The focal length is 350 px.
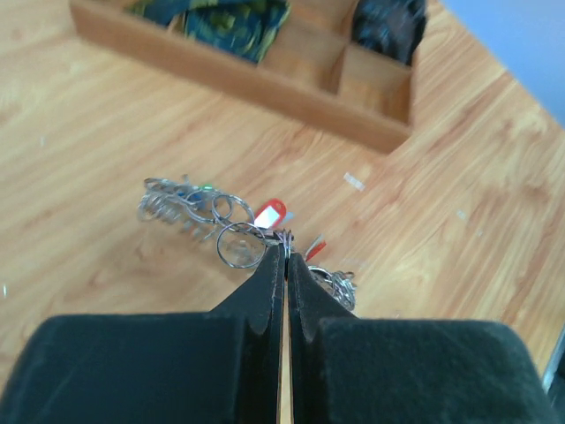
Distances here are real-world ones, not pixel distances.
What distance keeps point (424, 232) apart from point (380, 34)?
219mm

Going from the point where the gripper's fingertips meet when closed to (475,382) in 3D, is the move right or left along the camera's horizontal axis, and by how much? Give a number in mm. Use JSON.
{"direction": "right", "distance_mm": 18}

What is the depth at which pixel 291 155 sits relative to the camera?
0.37 meters

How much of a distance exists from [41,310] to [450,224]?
1.335ft

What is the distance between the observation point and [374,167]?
0.40 meters

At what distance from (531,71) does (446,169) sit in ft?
1.03

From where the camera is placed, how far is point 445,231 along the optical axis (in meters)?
0.40

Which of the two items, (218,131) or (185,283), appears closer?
(185,283)

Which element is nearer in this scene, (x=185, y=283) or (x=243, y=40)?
(x=185, y=283)

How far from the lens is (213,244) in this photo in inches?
12.20

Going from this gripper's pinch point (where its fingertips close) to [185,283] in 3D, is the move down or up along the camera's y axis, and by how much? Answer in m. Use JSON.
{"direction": "down", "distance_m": 0.039}

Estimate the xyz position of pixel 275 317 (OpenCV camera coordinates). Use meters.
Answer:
(-0.003, 0.024, 0.082)

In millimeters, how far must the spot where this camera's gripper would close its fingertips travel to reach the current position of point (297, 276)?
39

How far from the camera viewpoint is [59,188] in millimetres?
285

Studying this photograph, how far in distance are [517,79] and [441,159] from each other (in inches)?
12.15

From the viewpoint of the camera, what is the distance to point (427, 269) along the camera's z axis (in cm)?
37.1

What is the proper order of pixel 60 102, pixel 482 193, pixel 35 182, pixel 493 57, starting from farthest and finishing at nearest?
pixel 493 57, pixel 482 193, pixel 60 102, pixel 35 182

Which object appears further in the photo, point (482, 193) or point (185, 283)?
point (482, 193)

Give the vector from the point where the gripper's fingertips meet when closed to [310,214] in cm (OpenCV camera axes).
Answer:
(2.3, -1.9, 20.0)

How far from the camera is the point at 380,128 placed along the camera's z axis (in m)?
0.37

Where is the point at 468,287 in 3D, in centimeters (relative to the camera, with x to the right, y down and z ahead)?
(20.0, 8.0, 38.0)

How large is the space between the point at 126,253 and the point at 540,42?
26.40 inches

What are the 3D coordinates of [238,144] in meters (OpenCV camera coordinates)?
(-0.050, -0.072, 0.351)

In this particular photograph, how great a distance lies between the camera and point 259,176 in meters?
0.35

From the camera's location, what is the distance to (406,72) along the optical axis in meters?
0.40

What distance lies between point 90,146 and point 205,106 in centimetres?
11.5

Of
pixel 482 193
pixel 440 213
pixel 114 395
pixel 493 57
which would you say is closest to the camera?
pixel 114 395
